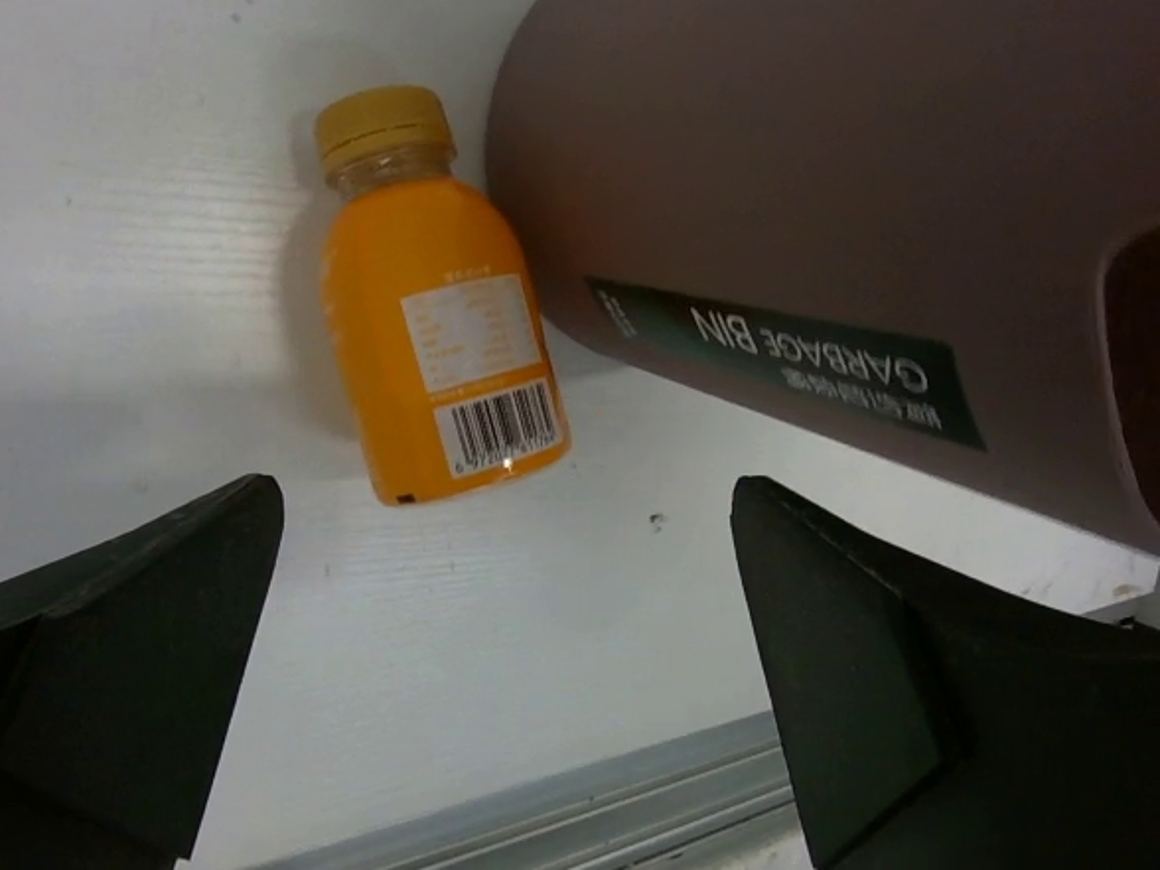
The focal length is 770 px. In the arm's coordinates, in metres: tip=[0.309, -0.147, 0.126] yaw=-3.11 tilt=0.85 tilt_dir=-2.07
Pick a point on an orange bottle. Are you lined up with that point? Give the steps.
Orange bottle: at (431, 306)
Going straight down, the gripper lands at: (378, 426)
Gap right in the picture ≈ 0.013 m
Gap up in the picture ≈ 0.033 m
Picture right, in the arm's axes = (cos(yaw), sin(yaw)) = (cos(-3.11), sin(-3.11)) = (-1.000, -0.032)
Picture up, in the arm's axes = (-sin(yaw), cos(yaw)) = (0.032, -1.000)
Move = gap right × picture right + gap up × picture up = 0.013 × (-1.000, -0.032) + 0.033 × (0.032, -1.000) = (-0.012, -0.033) m
Target = tip + move = (0.309, -0.147) + (-0.012, -0.033) = (0.297, -0.180) m
Length of the move = √((-0.012)² + (-0.033)²) = 0.035 m
Lined up (within 0.02 m)? 0.035 ≥ 0.02, so no
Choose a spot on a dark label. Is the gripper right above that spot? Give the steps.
Dark label: at (898, 377)
Going straight down, the gripper lands at: (378, 426)
Gap right in the picture ≈ 0.062 m
Gap up in the picture ≈ 0.022 m
Picture right, in the arm's axes = (cos(yaw), sin(yaw)) = (cos(-3.11), sin(-3.11)) = (-1.000, -0.032)
Picture up, in the arm's axes = (-sin(yaw), cos(yaw)) = (0.032, -1.000)
Move = gap right × picture right + gap up × picture up = 0.062 × (-1.000, -0.032) + 0.022 × (0.032, -1.000) = (-0.061, -0.024) m
Target = tip + move = (0.309, -0.147) + (-0.061, -0.024) = (0.248, -0.171) m
Length of the move = √((-0.061)² + (-0.024)²) = 0.066 m
Lined up (within 0.02 m)? 0.066 ≥ 0.02, so no
